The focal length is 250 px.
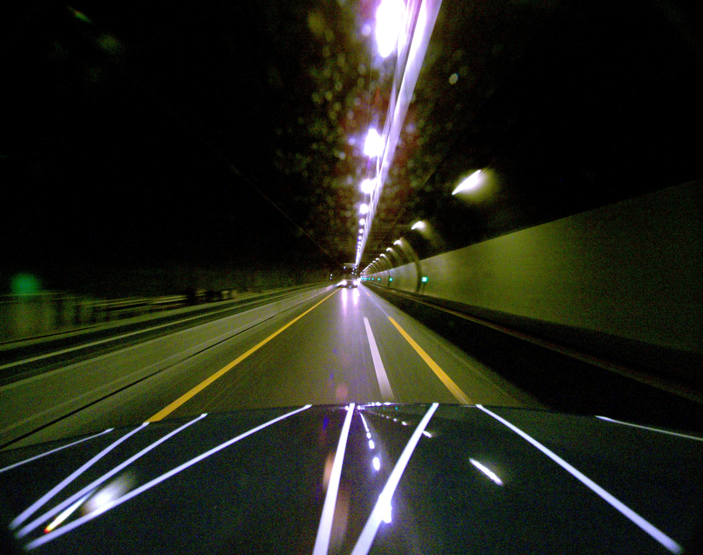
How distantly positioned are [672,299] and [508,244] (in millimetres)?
4988

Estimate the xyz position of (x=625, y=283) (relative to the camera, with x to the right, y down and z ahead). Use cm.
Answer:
(605, 7, 548)

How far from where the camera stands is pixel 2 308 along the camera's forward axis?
21.1 feet

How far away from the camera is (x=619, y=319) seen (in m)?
5.55

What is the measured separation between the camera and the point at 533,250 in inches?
322

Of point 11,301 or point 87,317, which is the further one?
point 87,317

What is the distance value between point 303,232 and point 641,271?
27970 millimetres

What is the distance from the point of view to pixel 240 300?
64.5 feet

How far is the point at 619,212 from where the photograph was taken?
5.33 m

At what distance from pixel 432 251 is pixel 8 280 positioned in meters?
19.5

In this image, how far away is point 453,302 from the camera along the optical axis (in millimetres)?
14635

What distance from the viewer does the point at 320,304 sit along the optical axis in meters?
15.8

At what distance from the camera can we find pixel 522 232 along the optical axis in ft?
27.6

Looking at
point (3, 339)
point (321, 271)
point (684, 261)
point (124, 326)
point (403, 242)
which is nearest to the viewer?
point (684, 261)

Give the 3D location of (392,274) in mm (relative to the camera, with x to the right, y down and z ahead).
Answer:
(6466, -929, 40305)

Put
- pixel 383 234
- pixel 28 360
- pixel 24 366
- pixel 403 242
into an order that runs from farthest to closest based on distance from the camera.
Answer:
1. pixel 403 242
2. pixel 383 234
3. pixel 28 360
4. pixel 24 366

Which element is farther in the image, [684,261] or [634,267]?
[634,267]

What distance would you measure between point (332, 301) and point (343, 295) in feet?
18.5

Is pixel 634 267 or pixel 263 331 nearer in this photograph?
pixel 634 267

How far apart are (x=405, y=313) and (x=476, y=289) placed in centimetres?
406

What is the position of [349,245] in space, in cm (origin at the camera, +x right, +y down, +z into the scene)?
(-66, -692, 4944)

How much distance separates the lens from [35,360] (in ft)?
18.3

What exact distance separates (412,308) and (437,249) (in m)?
5.76
